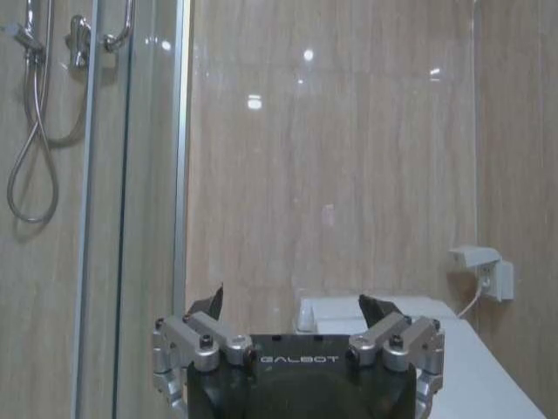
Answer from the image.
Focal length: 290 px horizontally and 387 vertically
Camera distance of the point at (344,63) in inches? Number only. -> 39.4
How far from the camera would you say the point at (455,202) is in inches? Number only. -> 37.2
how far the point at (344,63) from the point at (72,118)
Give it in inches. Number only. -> 35.9
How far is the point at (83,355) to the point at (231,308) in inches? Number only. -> 17.4
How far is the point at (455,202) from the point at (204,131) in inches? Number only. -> 33.8
